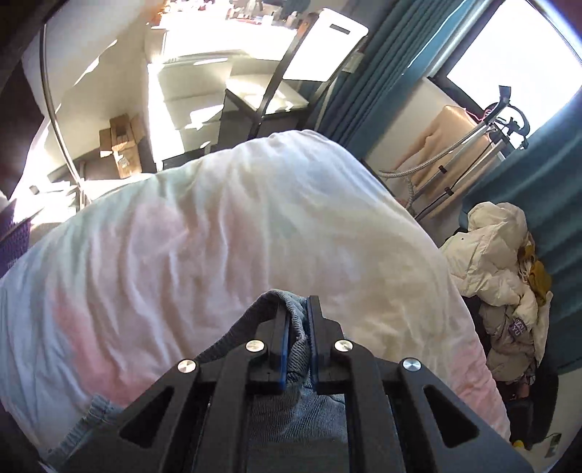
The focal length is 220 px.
viewer distance to point (356, 135) (m): 1.285
point (412, 327) range from camera (m): 0.284
larger camera distance point (406, 254) or point (232, 96): point (232, 96)
point (159, 329) distance to camera (m): 0.190
point (406, 254) ↔ point (412, 327) distance (m): 0.115
point (454, 95) depth value (m): 0.842
point (480, 200) depth (m): 0.870
